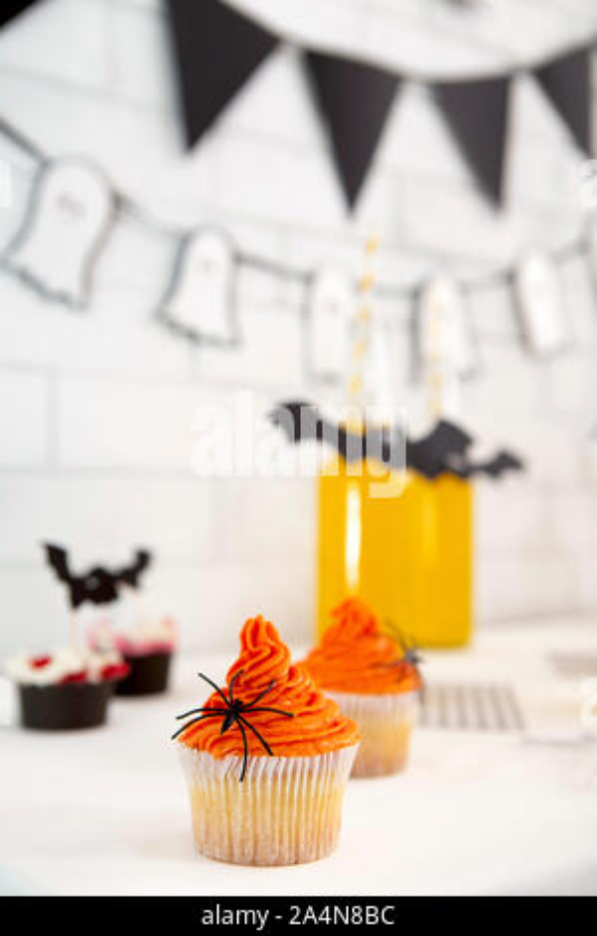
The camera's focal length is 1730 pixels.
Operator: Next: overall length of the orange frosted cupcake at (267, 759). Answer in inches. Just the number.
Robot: 3.6
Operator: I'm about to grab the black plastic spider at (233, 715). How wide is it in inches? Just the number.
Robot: 1.7
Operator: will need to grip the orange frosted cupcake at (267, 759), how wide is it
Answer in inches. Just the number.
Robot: 2.5
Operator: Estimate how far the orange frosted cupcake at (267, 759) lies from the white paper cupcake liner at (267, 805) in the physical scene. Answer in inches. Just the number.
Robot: 0.7
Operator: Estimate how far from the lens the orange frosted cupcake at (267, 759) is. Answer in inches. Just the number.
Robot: 25.4
